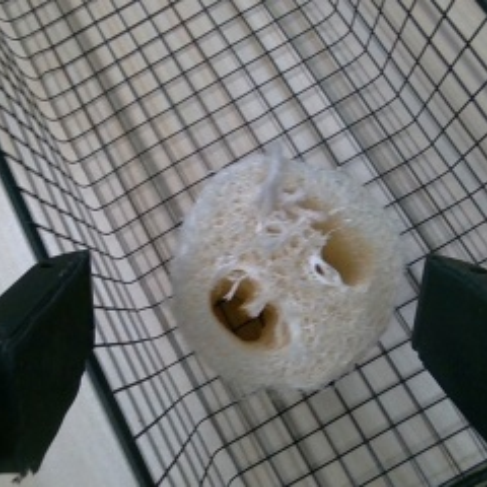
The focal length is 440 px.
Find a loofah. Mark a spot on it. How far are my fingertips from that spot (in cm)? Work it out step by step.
Where the fingertips would meet: pixel (245, 268), depth ≈ 11.2 cm
Loofah: pixel (287, 260), depth ≈ 11.3 cm
Forward = object depth − fingertip depth = 11.3 − 11.2 = 0.1 cm
Right of the fingertips ≈ 1.1 cm
Down from the fingertips ≈ -0.2 cm
Total distance = √(forward² + right² + down²) = √(0.1² + 1.1² + (-0.2)²) = 1.1 cm
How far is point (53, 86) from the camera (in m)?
0.222
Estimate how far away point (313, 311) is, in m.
0.113
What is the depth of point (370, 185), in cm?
19.5
